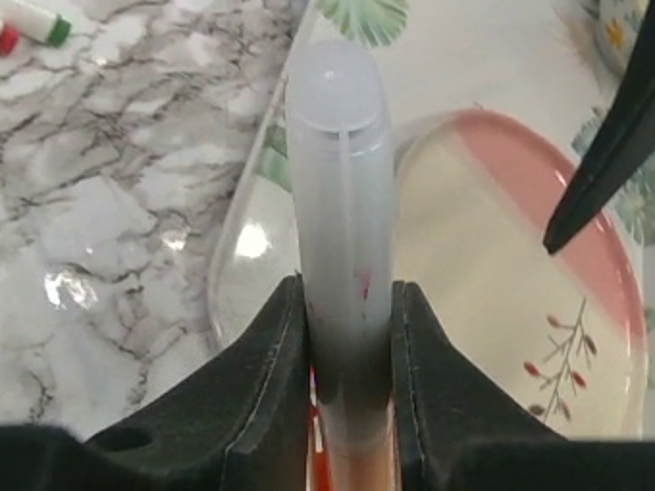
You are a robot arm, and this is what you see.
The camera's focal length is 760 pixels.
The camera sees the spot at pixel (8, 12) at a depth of 0.29 meters.
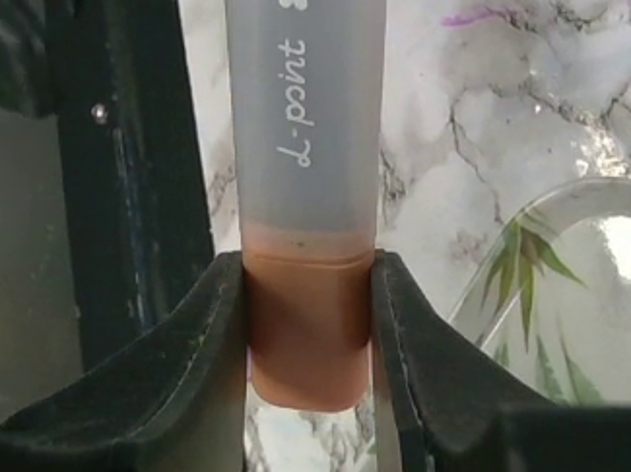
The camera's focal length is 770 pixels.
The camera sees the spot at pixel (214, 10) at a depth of 0.39 meters.
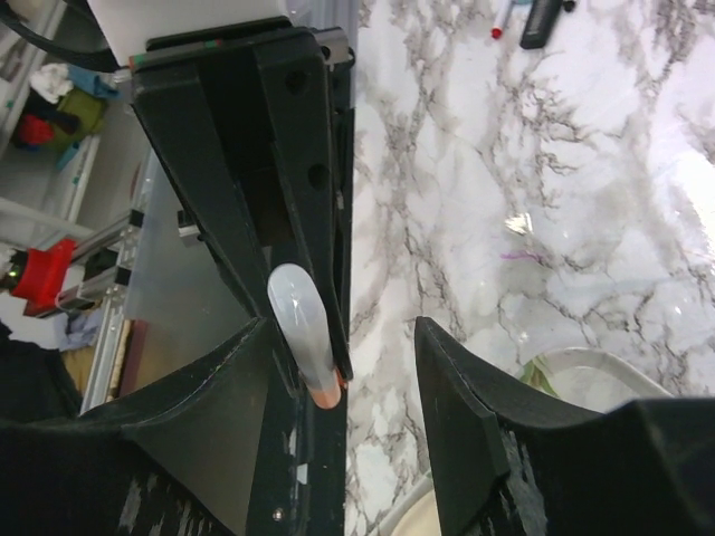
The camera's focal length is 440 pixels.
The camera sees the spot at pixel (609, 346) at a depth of 0.28 meters.
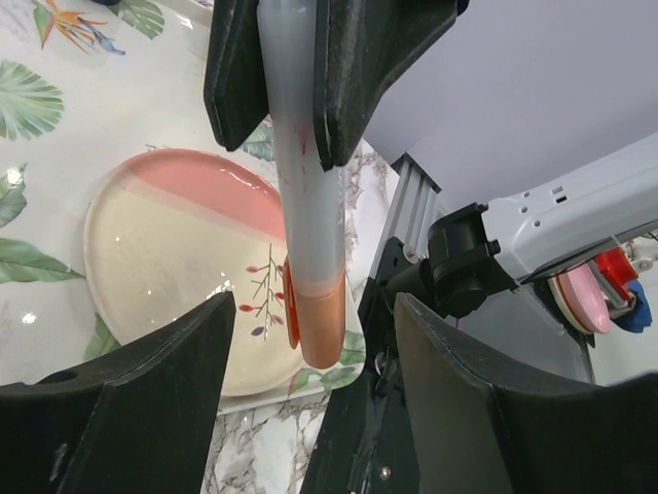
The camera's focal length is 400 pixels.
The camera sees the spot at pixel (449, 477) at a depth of 0.08 meters.
